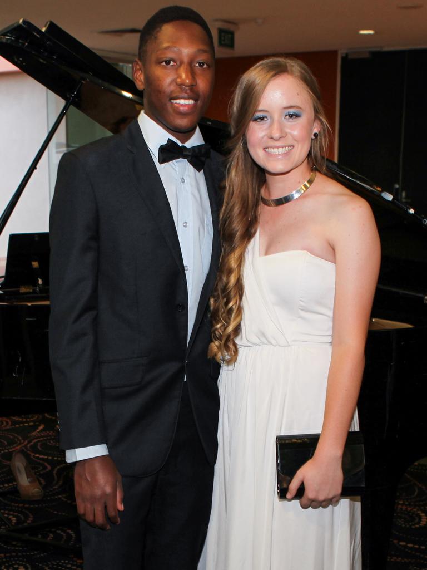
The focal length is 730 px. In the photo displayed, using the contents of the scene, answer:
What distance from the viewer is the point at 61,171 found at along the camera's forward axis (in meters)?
1.72

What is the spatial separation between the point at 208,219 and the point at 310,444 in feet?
2.05

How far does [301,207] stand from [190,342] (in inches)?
17.4

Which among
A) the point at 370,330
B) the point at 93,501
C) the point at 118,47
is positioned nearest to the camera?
the point at 93,501

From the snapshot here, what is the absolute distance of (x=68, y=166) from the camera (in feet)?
5.60

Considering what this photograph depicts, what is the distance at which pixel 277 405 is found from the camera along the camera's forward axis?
6.04ft

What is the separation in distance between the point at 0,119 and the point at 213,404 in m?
10.3

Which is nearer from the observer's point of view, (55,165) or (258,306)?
(258,306)

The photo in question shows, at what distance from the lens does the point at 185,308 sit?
1.76m

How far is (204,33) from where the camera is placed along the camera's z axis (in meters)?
1.84

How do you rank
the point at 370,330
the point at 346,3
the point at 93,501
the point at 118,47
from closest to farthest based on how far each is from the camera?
1. the point at 93,501
2. the point at 370,330
3. the point at 346,3
4. the point at 118,47

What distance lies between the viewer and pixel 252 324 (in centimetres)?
187

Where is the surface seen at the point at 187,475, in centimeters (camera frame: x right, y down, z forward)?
(-7, 49, 187)

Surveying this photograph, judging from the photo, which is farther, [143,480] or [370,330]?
[370,330]

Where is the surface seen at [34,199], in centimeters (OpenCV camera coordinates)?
(-276, -132, 1125)

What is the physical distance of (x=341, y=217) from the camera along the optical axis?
1732 millimetres

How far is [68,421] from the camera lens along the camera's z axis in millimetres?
1686

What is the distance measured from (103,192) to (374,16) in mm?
6338

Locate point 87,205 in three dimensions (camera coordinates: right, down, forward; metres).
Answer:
(-0.29, -0.18, 1.67)

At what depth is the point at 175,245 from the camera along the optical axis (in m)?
1.74

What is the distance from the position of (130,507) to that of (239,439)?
0.32 metres

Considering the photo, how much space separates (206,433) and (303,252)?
0.52 m

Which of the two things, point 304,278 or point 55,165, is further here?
point 55,165
